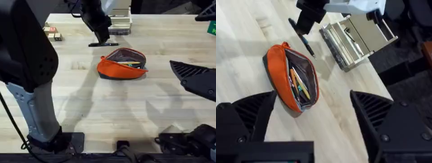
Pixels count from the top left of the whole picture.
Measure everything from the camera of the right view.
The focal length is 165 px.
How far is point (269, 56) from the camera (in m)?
0.51
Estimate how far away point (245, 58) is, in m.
0.52
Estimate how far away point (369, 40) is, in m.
0.64
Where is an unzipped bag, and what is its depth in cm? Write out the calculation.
Position in the image: (292, 83)
Edges: (273, 45), (311, 105)
Size in pixels = √((311 - 273)² + (105 - 45)²) = 71 px
True size ≈ 21.9 cm
Depth = focal length × true size / size in pixels = 165 × 21.9 / 71 = 50.9 cm
